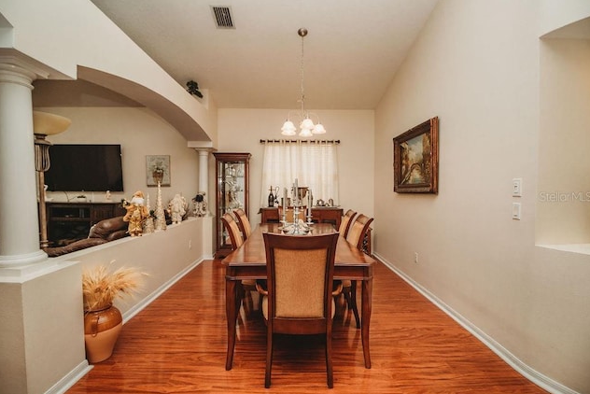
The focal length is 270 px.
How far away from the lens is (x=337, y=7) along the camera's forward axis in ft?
9.60

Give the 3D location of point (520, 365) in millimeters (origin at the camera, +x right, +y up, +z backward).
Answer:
(1502, -1122, -1815)

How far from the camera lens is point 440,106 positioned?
285 centimetres

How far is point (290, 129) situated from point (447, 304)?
2426 millimetres

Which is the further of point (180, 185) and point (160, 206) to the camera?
point (180, 185)

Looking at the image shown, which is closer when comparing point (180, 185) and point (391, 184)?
point (391, 184)

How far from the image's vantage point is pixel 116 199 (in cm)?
508

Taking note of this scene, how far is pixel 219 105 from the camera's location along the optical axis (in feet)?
16.5

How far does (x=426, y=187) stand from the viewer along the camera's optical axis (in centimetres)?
306

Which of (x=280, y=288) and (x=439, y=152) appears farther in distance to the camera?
(x=439, y=152)

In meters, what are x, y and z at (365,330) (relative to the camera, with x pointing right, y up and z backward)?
(0.48, -0.90, -1.85)

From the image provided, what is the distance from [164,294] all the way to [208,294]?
50 cm

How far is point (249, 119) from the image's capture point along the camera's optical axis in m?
5.17

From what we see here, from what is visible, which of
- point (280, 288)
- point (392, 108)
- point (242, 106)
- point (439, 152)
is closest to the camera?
point (280, 288)

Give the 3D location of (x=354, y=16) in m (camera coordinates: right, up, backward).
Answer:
(0.67, 2.03, -3.06)

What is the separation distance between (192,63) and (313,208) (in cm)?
289

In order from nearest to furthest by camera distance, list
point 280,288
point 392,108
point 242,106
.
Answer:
point 280,288 → point 392,108 → point 242,106

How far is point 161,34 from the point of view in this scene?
331 centimetres

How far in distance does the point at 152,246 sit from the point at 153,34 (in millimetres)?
2532

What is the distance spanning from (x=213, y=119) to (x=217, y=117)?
300 mm

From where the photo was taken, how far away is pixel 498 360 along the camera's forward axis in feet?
6.30

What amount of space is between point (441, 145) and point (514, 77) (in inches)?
39.7

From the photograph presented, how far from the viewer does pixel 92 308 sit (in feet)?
6.15
